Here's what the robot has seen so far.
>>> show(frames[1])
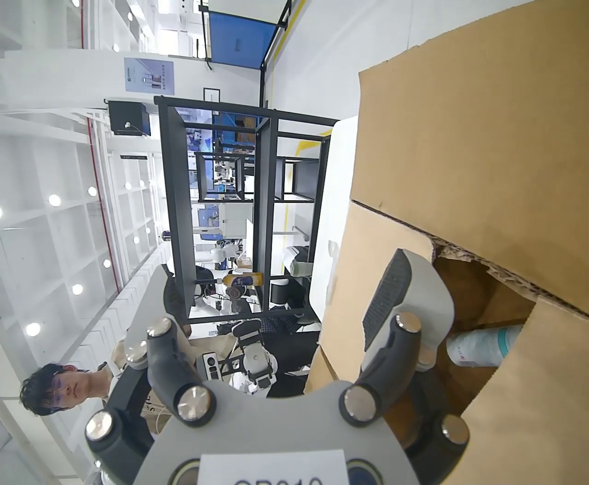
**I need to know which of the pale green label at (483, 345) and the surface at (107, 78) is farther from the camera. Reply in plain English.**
Depth comparison of the pale green label at (483, 345) and the surface at (107, 78): the farther is the surface at (107, 78).

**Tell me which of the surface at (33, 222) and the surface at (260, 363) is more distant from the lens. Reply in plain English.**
Of the surface at (33, 222) and the surface at (260, 363), the one with the larger depth is the surface at (33, 222).

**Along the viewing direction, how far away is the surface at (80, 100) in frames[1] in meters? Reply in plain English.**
The camera is separated from the surface at (80, 100) in frames[1] by 3.25 meters.

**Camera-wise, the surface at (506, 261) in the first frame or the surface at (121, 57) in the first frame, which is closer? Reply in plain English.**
For the surface at (506, 261) in the first frame versus the surface at (121, 57) in the first frame, closer to the camera is the surface at (506, 261) in the first frame.

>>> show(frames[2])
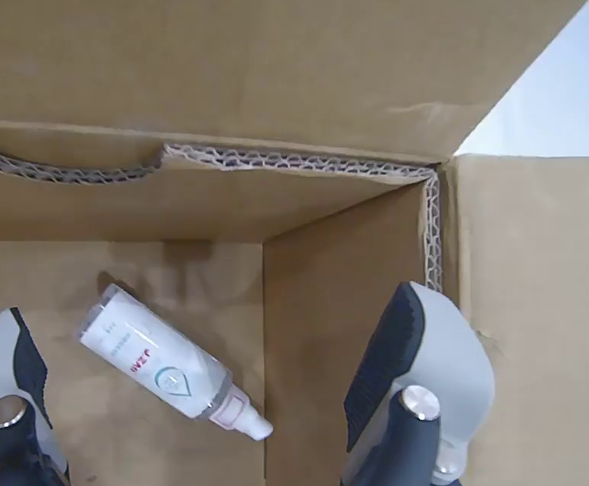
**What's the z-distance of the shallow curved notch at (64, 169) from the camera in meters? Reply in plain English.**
In this image, the depth of the shallow curved notch at (64, 169) is roughly 0.11 meters.

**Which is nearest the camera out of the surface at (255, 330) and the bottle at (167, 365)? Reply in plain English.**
Comparing the surface at (255, 330) with the bottle at (167, 365), the nearer to the camera is the bottle at (167, 365).

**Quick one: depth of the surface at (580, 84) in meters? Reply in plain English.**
In this image, the depth of the surface at (580, 84) is roughly 1.48 meters.

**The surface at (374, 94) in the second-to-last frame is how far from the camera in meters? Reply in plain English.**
Seen from the camera, the surface at (374, 94) in the second-to-last frame lies at a depth of 0.19 meters.

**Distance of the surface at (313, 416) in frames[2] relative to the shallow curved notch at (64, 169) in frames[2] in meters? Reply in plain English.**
A straight line from the shallow curved notch at (64, 169) in frames[2] to the surface at (313, 416) in frames[2] would be 0.17 meters long.

